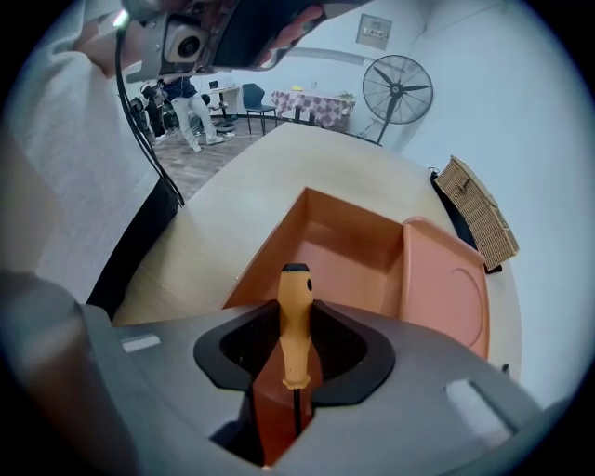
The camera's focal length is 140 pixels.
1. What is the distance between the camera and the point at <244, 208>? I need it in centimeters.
20.6 centimeters or so.
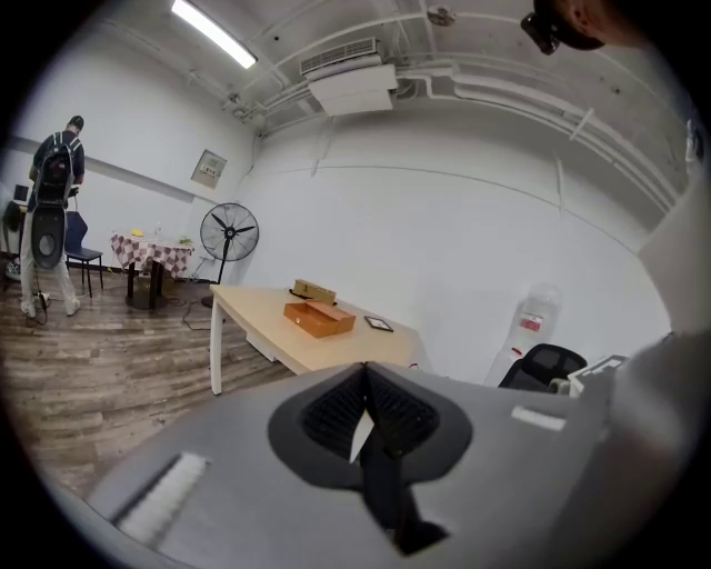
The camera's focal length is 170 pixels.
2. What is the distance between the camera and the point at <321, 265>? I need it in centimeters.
164.7 centimeters or so.
